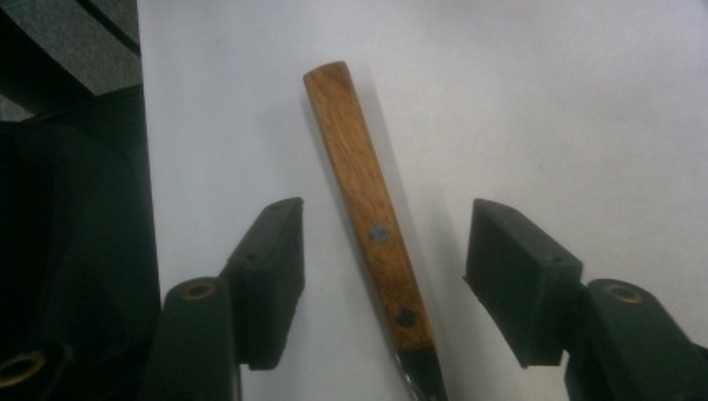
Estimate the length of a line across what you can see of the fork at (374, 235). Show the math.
Real size ≈ 1.3 cm
Edge pixels: (358, 241), (398, 228)
Size in pixels = √((398 - 358)² + (241 - 228)²) = 42 px
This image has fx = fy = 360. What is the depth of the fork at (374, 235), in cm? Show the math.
Distance = focal length · real size / size in pixels = 360 · 1.3 / 42 = 11.1 cm
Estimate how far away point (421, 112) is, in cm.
13.6
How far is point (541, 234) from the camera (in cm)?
7.8
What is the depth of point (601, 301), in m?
0.062
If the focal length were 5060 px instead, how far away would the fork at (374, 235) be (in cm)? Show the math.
Distance = focal length · real size / size in pixels = 5060 · 1.3 / 42 = 156.6 cm
